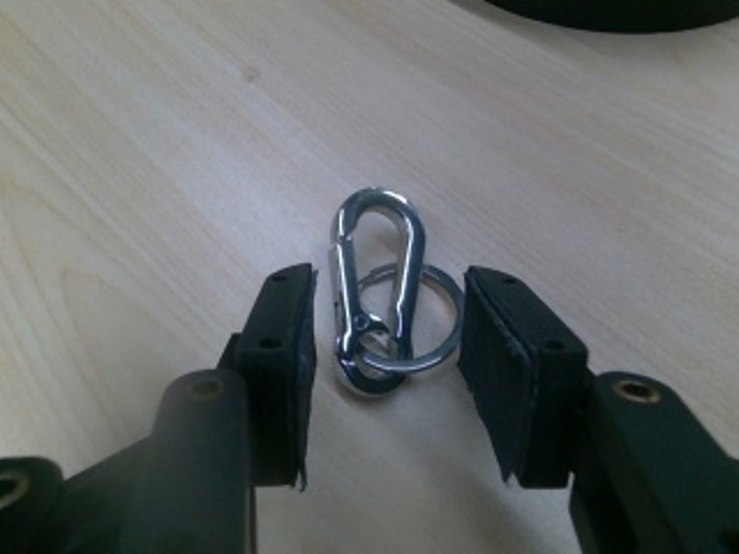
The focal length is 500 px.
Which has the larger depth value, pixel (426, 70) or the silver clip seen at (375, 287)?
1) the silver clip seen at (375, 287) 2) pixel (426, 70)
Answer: 2) pixel (426, 70)
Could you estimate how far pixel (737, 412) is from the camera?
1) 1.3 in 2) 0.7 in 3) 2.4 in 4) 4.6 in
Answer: 4) 4.6 in
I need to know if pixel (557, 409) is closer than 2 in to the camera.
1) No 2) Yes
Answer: 1) No
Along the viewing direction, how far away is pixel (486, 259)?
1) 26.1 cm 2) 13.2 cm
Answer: 2) 13.2 cm
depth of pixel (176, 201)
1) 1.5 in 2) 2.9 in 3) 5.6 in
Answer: 3) 5.6 in
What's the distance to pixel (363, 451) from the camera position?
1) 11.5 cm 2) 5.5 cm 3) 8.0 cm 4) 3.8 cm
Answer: 1) 11.5 cm
